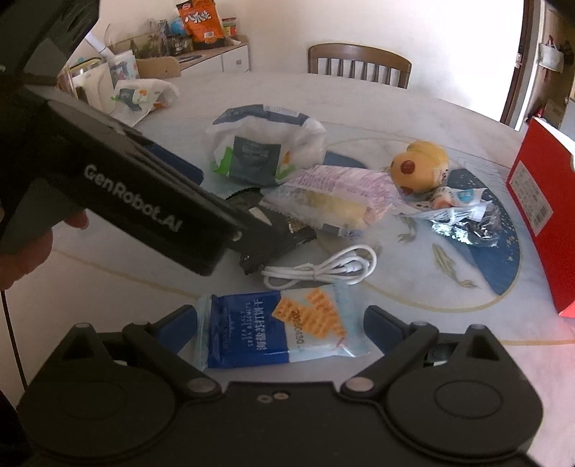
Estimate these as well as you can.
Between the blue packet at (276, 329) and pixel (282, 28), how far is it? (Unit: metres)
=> Close to 1.271 m.
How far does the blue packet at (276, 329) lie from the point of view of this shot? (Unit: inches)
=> Maybe 5.4 in.
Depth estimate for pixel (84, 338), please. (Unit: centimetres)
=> Roughly 6.7 cm.
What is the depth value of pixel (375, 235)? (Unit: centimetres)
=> 20.2 cm or so.
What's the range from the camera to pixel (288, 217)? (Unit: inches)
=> Estimated at 6.9 in.
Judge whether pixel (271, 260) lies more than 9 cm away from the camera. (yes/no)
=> Yes.
